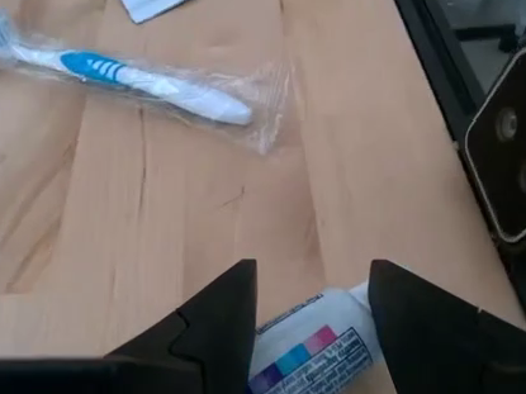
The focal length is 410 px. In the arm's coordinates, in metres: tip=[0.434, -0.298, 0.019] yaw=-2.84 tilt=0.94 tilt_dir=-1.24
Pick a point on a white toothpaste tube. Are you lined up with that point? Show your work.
White toothpaste tube: at (306, 357)
Going straight down, the gripper lands at: (315, 296)
Error right in the picture ≈ -0.002 m
Error up in the picture ≈ -0.018 m
Picture right, in the arm's axes = (cos(yaw), sin(yaw)) = (cos(-2.84), sin(-2.84)) = (-0.955, -0.297)
Picture up, in the arm's axes = (-sin(yaw), cos(yaw)) = (0.297, -0.955)
Move = error right × picture right + error up × picture up = -0.002 × (-0.955, -0.297) + (-0.018) × (0.297, -0.955) = (-0.003, 0.018) m
Target = tip + move = (0.434, -0.298) + (-0.003, 0.018) = (0.431, -0.280) m
Length of the move = √((-0.003)² + 0.018²) = 0.018 m
Lined up (within 0.02 m)? 0.018 < 0.02, so yes
